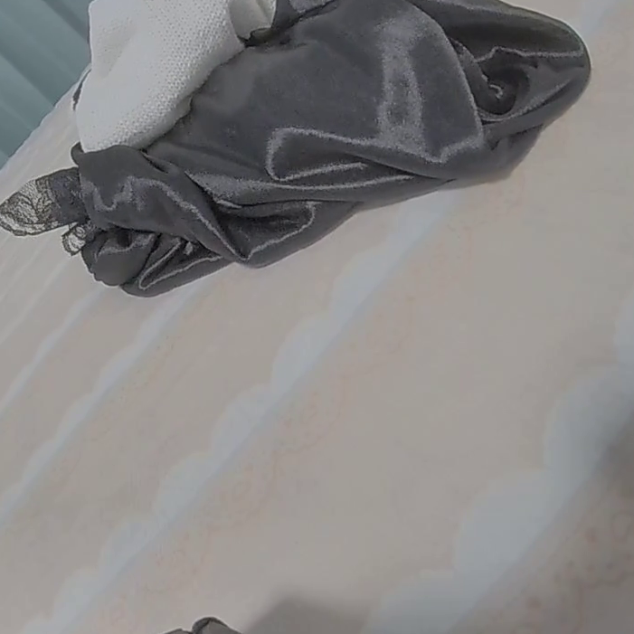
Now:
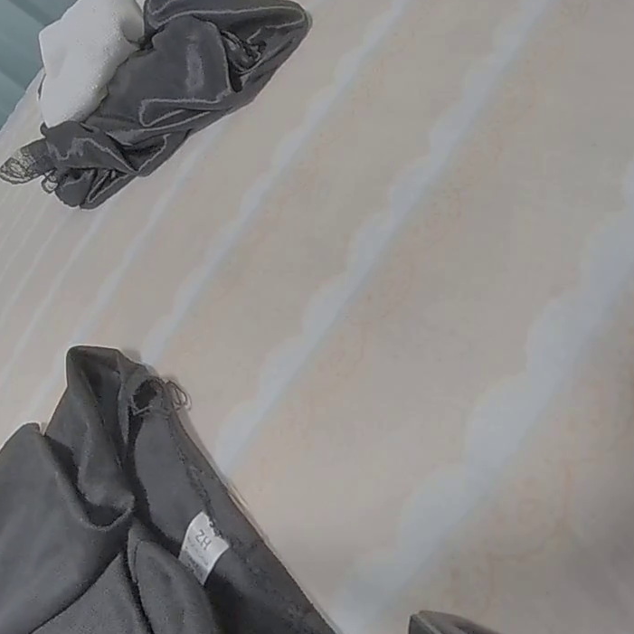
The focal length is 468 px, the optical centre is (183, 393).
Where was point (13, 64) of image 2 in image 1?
[45, 78]
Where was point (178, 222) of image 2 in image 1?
[359, 410]
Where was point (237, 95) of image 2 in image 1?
[484, 157]
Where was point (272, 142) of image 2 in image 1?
[599, 291]
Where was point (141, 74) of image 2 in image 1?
[276, 82]
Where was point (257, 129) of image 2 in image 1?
[543, 245]
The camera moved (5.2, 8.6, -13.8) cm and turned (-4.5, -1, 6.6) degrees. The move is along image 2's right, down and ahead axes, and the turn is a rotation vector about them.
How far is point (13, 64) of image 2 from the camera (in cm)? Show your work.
Same point in image 1: (45, 78)
Lens distortion: too large to triangulate
Estimated depth ≈ 125.0 cm
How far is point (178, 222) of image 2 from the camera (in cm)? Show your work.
Same point in image 1: (359, 410)
Lens distortion: small
With the camera's turn undone = (359, 410) rotated by (4.5, 1, -6.6) degrees = (367, 352)
Shift in x = 367 − 178 = 189 px
Pixels from centre = 367 − 183 = 184 px
Depth = (focal length × move right − pixels from centre × move ahead) / shift = (468 × 5.2 − 184 × (-13.8)) / 189 = (2433.6 − (-2539.2)) / 189 = 4972.8 / 189 = 26.3 cm
